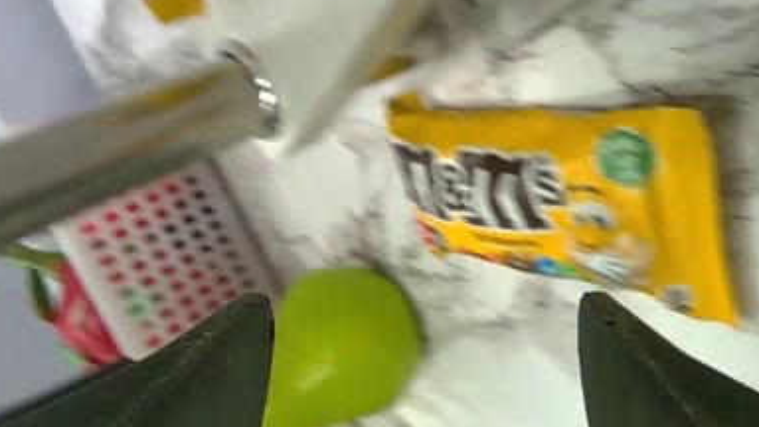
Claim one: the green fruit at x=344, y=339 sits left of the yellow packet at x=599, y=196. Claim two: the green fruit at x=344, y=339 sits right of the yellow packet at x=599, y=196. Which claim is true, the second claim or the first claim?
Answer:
The first claim.
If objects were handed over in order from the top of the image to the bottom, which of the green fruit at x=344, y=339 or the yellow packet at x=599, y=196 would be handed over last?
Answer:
The green fruit.
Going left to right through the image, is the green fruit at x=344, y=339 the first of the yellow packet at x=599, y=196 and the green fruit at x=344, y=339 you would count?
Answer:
Yes.
